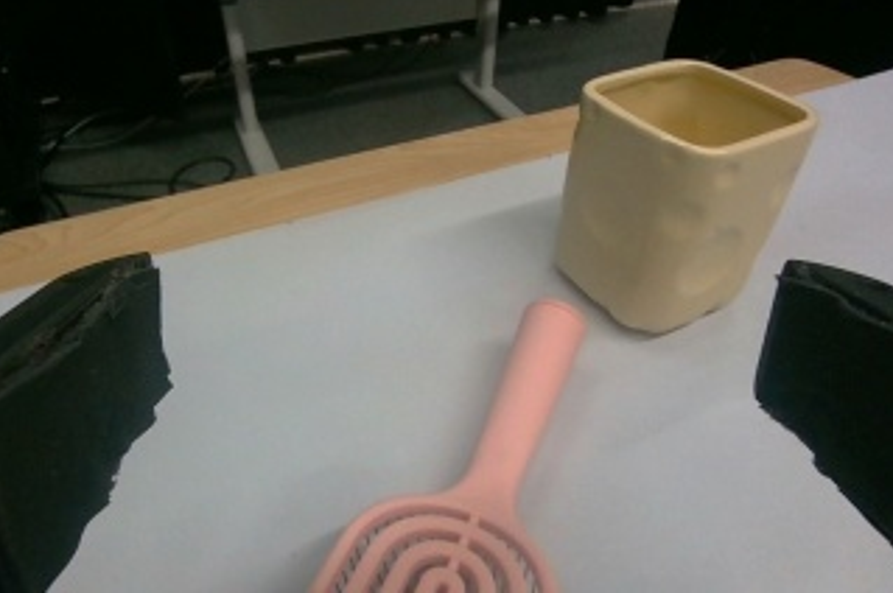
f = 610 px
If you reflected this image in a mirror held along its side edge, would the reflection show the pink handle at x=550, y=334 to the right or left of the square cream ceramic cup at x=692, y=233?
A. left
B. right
B
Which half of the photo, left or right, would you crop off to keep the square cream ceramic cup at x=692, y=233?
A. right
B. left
B
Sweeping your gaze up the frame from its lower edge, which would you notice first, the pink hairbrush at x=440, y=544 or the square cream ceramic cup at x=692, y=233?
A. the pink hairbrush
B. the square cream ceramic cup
A
